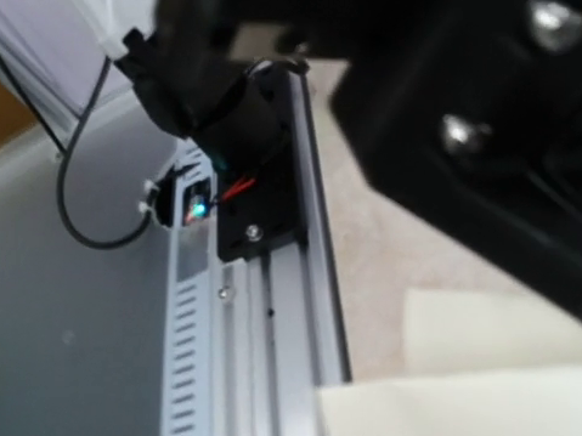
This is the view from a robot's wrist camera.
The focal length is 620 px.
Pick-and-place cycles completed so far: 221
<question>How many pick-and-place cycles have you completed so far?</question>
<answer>221 cycles</answer>
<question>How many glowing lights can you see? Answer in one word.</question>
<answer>One</answer>
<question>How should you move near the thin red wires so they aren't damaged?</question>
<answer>Slowly, without snagging or pulling them.</answer>
<question>Find the distance between the spot located at [258, 341] and the camera. Give it in millimetres. Digits only.</question>
<answer>392</answer>
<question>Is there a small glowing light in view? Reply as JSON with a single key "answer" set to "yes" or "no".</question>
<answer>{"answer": "yes"}</answer>
